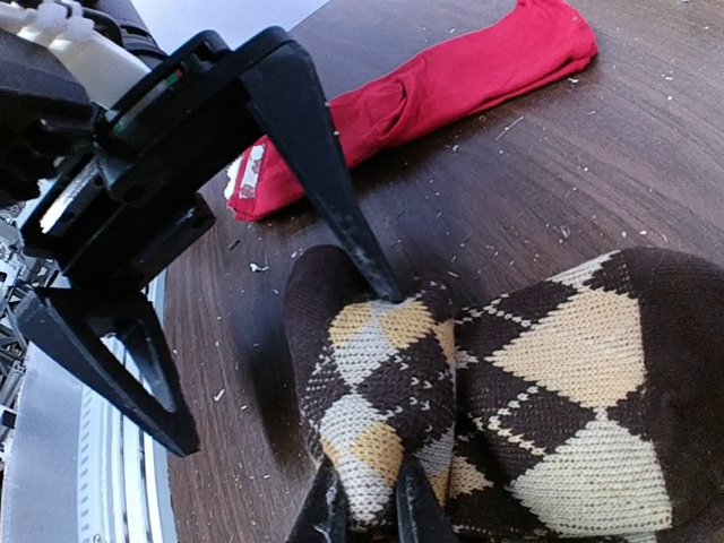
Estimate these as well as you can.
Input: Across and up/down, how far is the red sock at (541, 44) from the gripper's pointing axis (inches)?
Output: Right: 3.5 inches, then up: 5.1 inches.
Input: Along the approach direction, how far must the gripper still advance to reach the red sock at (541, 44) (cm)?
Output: 13.3 centimeters.
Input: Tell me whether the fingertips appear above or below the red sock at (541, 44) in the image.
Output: Below.
